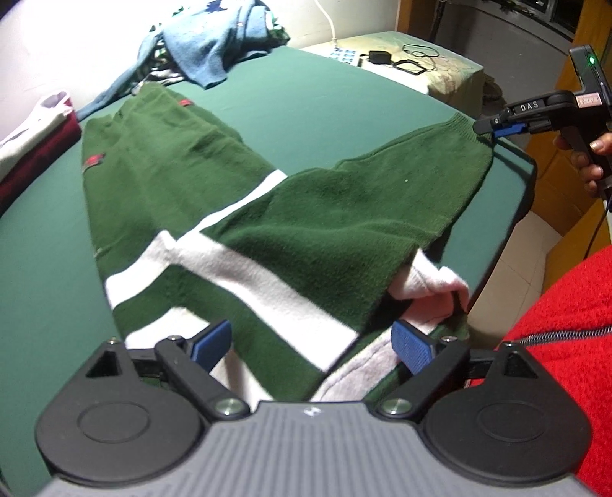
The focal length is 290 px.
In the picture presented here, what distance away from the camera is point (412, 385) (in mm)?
71

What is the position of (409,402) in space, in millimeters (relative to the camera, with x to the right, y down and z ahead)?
(24, 38, 64)

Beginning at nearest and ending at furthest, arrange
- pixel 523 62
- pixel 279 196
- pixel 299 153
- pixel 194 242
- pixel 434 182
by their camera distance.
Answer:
pixel 194 242
pixel 279 196
pixel 434 182
pixel 299 153
pixel 523 62

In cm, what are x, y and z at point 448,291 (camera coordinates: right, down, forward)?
(9.1, 2.5, 18.0)

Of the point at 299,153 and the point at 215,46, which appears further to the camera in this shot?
the point at 215,46

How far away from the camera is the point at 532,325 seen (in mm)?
129

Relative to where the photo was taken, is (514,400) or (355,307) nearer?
(514,400)

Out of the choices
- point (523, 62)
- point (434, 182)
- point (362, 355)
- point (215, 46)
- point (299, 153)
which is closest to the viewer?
point (362, 355)

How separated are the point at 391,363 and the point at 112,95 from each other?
2.152ft

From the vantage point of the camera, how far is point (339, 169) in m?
0.256

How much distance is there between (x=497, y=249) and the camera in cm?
22.4

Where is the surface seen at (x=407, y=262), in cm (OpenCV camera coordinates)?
(5.7, 0.4, 17.0)

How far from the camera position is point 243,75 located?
0.414 m

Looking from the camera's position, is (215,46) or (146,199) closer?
(146,199)

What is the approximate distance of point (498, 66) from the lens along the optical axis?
1.659 metres

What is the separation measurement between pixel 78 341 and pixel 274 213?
20.9 centimetres

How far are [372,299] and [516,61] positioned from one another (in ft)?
8.776

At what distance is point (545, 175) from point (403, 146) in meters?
1.410

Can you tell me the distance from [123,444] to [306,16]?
1.097m

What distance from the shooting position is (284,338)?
0.553 ft

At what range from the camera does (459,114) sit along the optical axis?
328 millimetres

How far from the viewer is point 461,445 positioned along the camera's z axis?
0.145 ft

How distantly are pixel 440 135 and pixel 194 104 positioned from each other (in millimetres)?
329
